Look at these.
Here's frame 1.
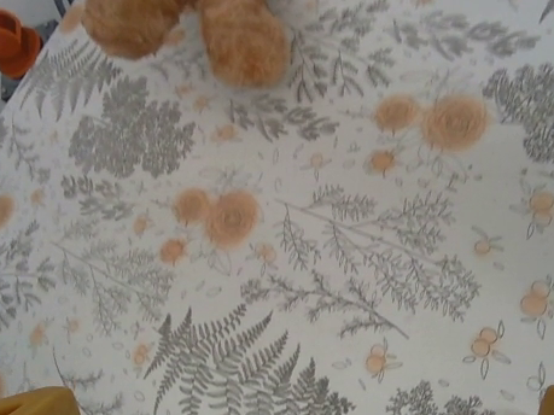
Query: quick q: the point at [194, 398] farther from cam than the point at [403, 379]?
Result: Yes.
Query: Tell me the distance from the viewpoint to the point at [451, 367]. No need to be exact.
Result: 256 mm.
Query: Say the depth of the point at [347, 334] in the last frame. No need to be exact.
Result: 290 mm.
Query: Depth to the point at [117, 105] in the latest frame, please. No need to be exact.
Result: 479 mm.
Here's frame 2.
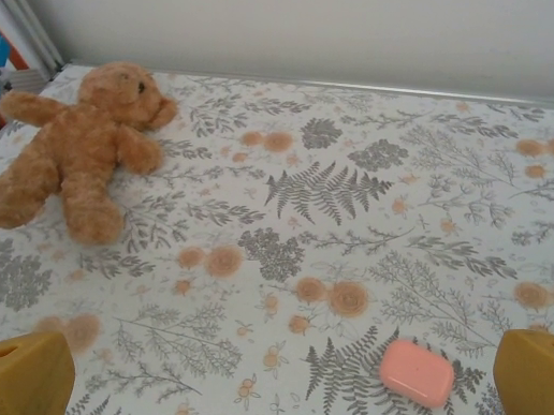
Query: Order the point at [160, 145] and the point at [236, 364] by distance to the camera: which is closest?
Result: The point at [236, 364].
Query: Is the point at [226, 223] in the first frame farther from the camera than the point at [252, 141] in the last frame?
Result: No.
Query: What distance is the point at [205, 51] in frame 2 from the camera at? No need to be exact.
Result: 755 mm.
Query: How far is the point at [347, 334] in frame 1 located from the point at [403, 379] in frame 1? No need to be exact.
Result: 43 mm.
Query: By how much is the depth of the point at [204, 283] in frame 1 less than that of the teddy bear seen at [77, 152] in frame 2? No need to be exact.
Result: 193 mm.
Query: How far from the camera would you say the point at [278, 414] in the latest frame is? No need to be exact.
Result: 380 mm.
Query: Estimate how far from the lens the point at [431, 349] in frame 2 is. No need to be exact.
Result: 392 mm.
